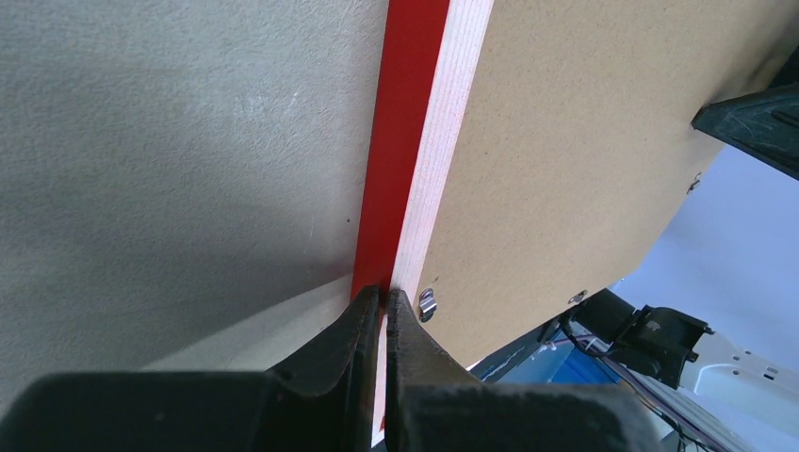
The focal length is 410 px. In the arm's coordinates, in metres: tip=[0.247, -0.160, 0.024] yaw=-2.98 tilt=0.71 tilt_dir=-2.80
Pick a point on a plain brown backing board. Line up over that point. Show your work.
Plain brown backing board: pixel (580, 157)
Where the gripper would land: (362, 275)
Offset right in the picture: about 0.129 m
Offset up in the picture: about 0.008 m
Picture right, in the arm's axes = (cos(yaw), sin(yaw)) = (cos(-2.98), sin(-2.98)) = (-0.987, -0.161)
Picture up, in the arm's axes = (-sin(yaw), cos(yaw)) = (0.161, -0.987)
Move = offset right * picture right + offset up * picture up = 0.129 * (-0.987, -0.161) + 0.008 * (0.161, -0.987) = (-0.126, -0.029) m
Goal = tip + move = (0.247, -0.160) + (-0.126, -0.029) = (0.121, -0.189) m
Distance to move = sqrt((-0.126)^2 + (-0.029)^2) = 0.129 m
Lined up before moving (within 0.02 m)? 0.129 >= 0.02, so no
